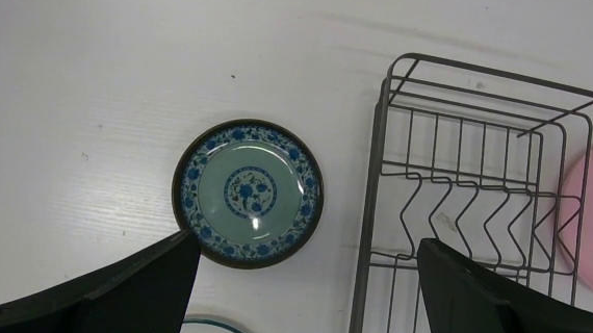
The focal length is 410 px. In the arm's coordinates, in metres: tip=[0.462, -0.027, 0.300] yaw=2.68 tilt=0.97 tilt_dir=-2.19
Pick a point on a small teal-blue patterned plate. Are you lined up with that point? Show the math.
Small teal-blue patterned plate: pixel (247, 185)
Where the gripper would land if lowered straight down: (256, 230)
Gap right in the picture ≈ -0.010 m
Gap up in the picture ≈ 0.045 m
Picture right, in the arm's axes = (cos(yaw), sin(yaw)) = (cos(2.68), sin(2.68)) = (-0.895, 0.445)
Picture up, in the arm's axes = (-sin(yaw), cos(yaw)) = (-0.445, -0.895)
Move = gap right × picture right + gap up × picture up = -0.010 × (-0.895, 0.445) + 0.045 × (-0.445, -0.895) = (-0.011, -0.045) m
New position = tip + move = (0.462, -0.027) + (-0.011, -0.045) = (0.451, -0.072) m
Distance to move = √((-0.011)² + (-0.045)²) = 0.046 m
Lined up (within 0.02 m)? 0.046 ≥ 0.02, so no
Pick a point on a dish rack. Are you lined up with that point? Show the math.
Dish rack: pixel (473, 142)
Where the gripper would land if lowered straight down: (256, 230)
Gap right in the picture ≈ 0.252 m
Gap up in the picture ≈ 0.105 m
Picture right, in the arm's axes = (cos(yaw), sin(yaw)) = (cos(2.68), sin(2.68)) = (-0.895, 0.445)
Picture up, in the arm's axes = (-sin(yaw), cos(yaw)) = (-0.445, -0.895)
Move = gap right × picture right + gap up × picture up = 0.252 × (-0.895, 0.445) + 0.105 × (-0.445, -0.895) = (-0.272, 0.018) m
New position = tip + move = (0.462, -0.027) + (-0.272, 0.018) = (0.190, -0.009) m
Distance to move = √((-0.272)² + 0.018²) = 0.273 m
Lined up (within 0.02 m)? 0.273 ≥ 0.02, so no
